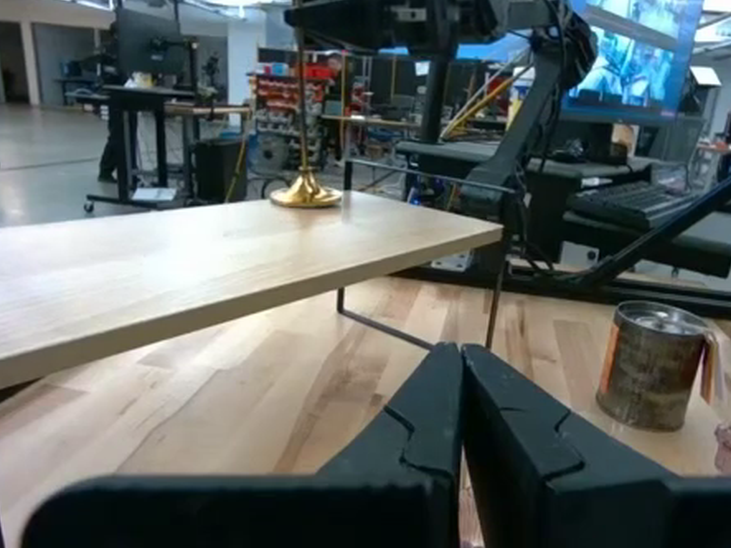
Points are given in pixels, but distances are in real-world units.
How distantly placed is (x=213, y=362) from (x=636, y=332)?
1.249 ft

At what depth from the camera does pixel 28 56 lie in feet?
14.04

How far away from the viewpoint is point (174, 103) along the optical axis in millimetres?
3135

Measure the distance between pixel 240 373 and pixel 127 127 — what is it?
10.019 ft

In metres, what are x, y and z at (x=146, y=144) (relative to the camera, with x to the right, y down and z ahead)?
(-1.336, -0.795, 3.383)

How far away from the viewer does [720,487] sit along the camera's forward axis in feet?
0.11

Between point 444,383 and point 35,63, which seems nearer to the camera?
point 444,383

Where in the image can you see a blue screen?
(639, 37)

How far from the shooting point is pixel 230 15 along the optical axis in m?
3.71

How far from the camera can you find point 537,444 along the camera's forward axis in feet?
0.21

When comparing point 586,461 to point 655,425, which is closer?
point 586,461

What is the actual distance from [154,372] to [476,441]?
45.8 cm

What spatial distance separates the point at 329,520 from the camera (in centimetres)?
3.6

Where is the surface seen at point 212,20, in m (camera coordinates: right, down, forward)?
(-1.043, -1.737, 3.728)

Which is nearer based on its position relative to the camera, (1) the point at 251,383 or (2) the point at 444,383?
(2) the point at 444,383

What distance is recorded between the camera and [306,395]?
471 mm

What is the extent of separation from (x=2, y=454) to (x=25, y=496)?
5.2 cm

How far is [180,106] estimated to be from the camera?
314.3cm
